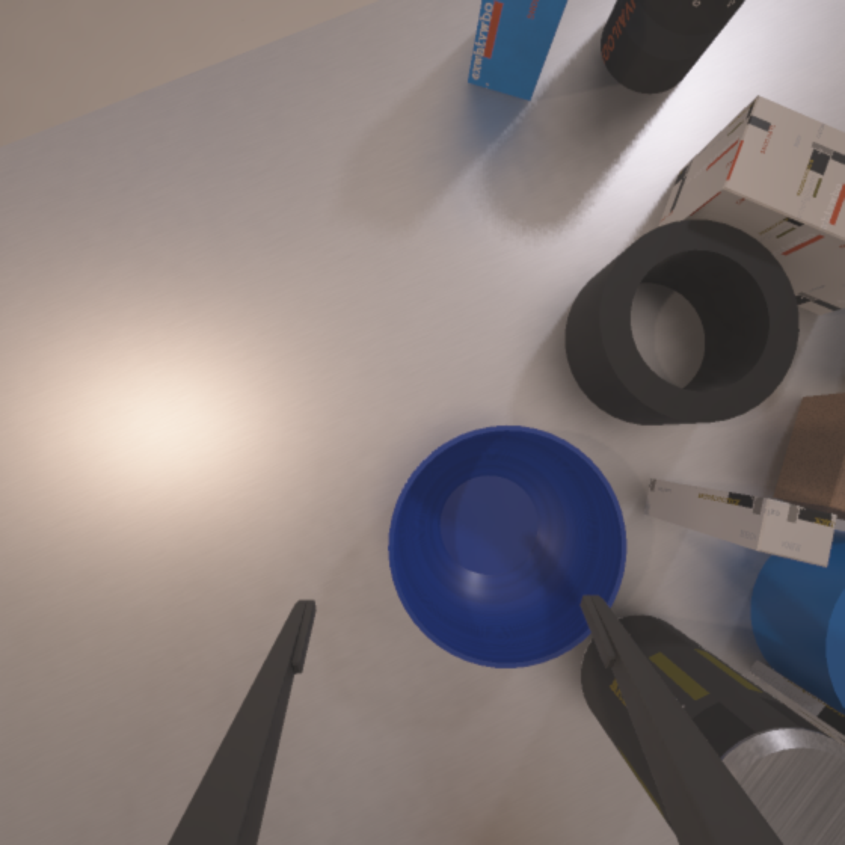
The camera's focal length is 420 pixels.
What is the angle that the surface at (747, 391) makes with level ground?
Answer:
0 degrees
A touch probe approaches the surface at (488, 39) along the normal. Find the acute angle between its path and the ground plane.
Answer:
0 degrees
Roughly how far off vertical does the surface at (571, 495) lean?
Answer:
36 degrees
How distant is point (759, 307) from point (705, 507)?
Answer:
11 cm
